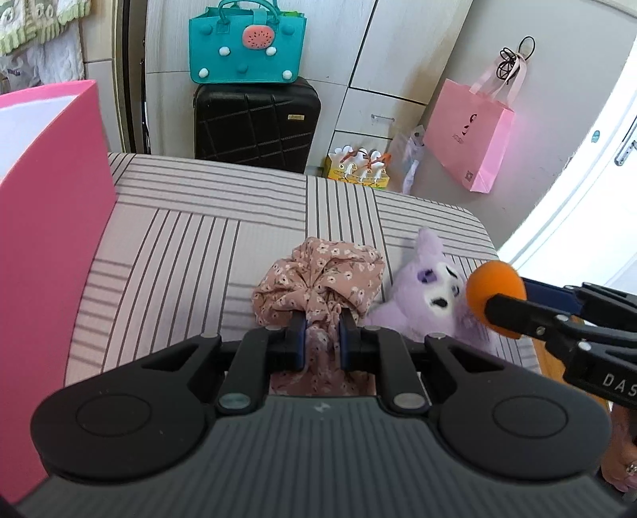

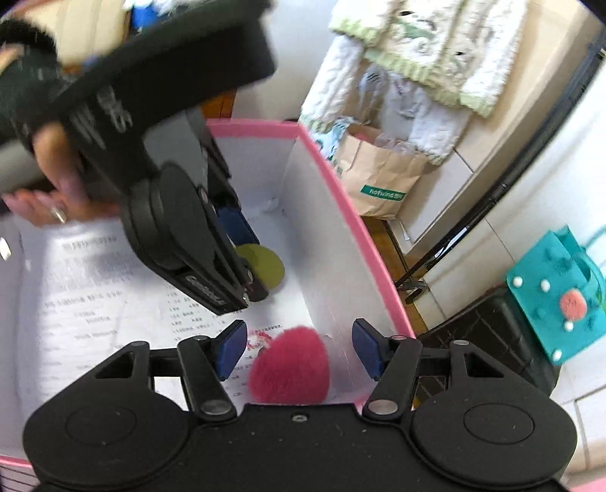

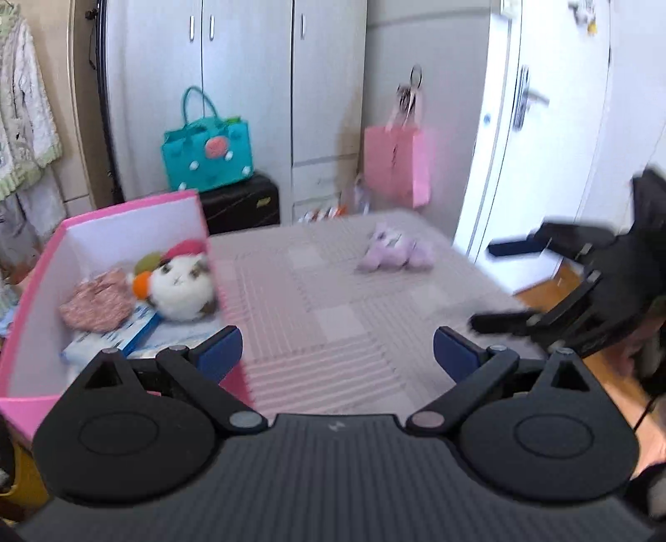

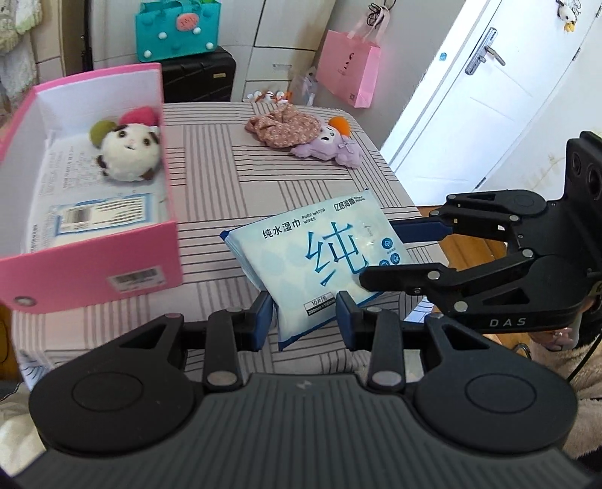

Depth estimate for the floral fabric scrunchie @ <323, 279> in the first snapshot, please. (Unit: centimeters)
16
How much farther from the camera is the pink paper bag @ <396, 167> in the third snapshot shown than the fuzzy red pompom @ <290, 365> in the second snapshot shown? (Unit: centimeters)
87
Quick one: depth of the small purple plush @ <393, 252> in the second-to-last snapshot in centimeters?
42
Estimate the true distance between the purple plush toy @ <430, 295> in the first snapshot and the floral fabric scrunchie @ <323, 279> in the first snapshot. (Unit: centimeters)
8
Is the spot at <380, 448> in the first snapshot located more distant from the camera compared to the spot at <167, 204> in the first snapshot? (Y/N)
N
